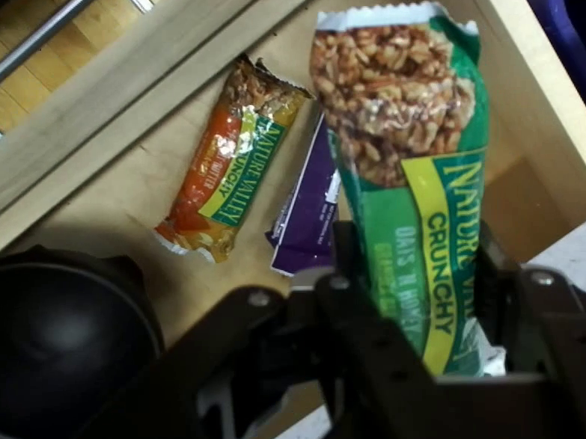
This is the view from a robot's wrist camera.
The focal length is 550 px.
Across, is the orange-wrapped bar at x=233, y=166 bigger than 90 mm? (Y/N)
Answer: N
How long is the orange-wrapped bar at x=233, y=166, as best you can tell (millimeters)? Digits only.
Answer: 117
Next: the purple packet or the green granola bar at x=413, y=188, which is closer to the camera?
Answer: green granola bar
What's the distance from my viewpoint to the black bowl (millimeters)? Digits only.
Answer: 340
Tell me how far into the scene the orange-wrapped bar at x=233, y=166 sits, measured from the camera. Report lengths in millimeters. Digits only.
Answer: 303
